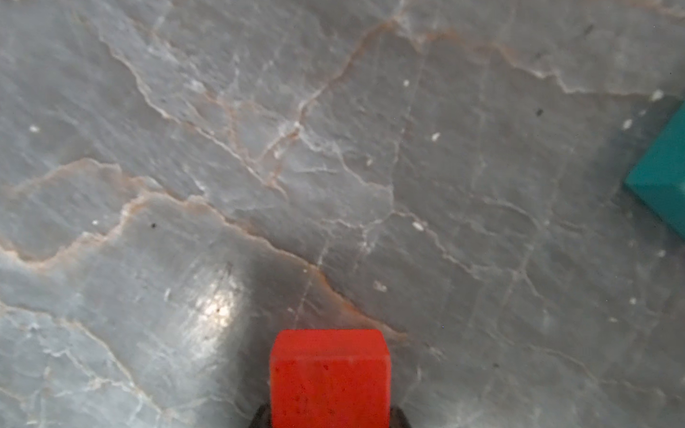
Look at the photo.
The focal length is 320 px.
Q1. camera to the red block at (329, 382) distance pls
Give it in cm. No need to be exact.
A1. 7 centimeters or so.

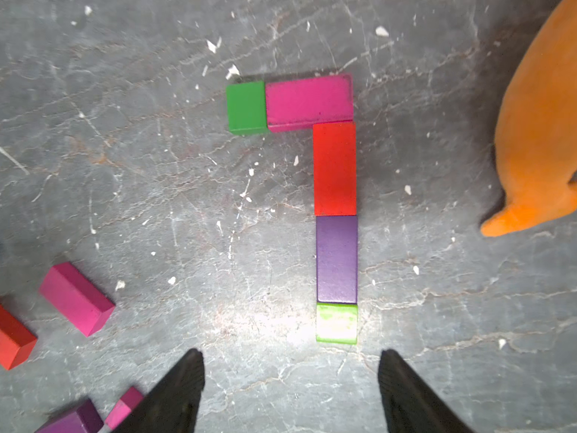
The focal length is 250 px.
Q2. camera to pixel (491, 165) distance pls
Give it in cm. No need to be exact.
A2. 17 centimeters or so.

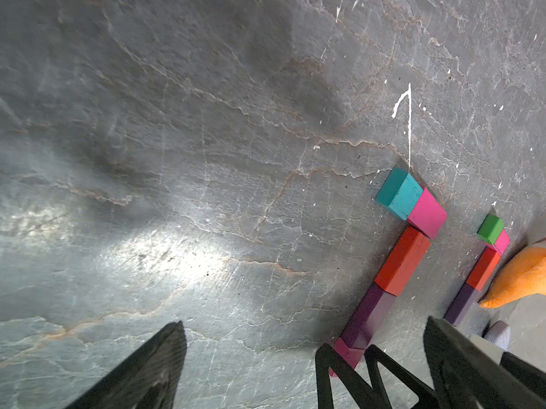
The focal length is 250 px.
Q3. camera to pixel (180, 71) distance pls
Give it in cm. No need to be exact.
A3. 11 centimeters or so.

